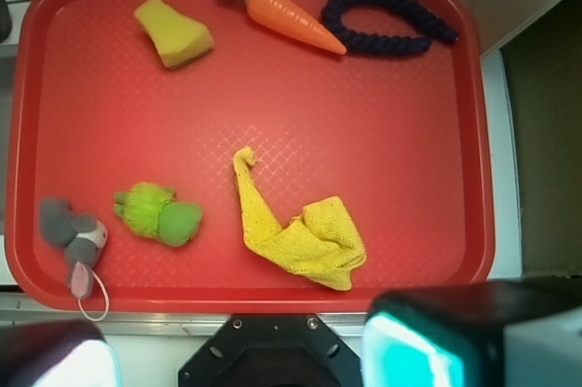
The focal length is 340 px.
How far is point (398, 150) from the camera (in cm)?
29.7
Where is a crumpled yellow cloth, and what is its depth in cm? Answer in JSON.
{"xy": [304, 236], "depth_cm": 25.1}
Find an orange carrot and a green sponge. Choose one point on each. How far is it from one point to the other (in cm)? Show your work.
Orange carrot: pixel (293, 20), depth ≈ 28.7 cm
Green sponge: pixel (172, 32), depth ≈ 28.4 cm
Gap in the image plane ≈ 10.4 cm
Depth gap = 28.7 − 28.4 = 0.3 cm
Distance = √(gap in the image plane² + depth gap²) = √(10.4² + 0.3²) = 10.4 cm
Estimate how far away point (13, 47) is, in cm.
30.4
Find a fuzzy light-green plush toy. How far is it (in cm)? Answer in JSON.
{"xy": [160, 214], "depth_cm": 26.8}
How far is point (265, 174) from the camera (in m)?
0.294
